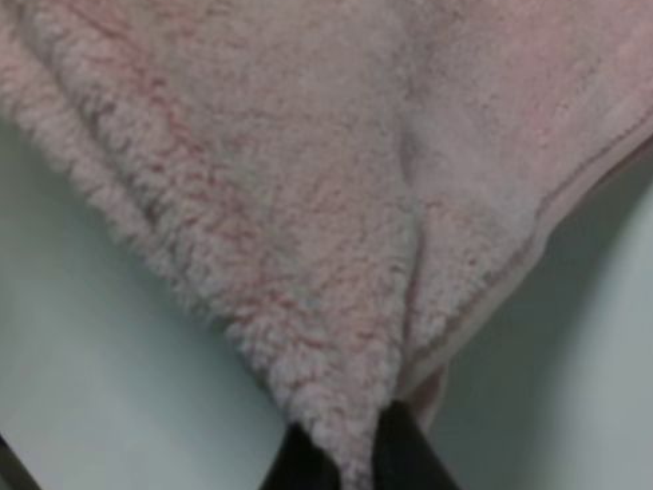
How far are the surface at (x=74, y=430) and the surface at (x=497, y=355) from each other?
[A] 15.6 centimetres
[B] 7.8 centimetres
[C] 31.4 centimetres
A
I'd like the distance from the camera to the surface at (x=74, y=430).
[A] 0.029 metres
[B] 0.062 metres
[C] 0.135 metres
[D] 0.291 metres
D
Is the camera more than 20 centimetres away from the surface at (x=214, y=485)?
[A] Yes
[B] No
A
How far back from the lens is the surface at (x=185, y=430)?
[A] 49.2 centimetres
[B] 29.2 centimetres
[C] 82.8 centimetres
B
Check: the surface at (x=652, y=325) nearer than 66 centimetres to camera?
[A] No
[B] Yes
B
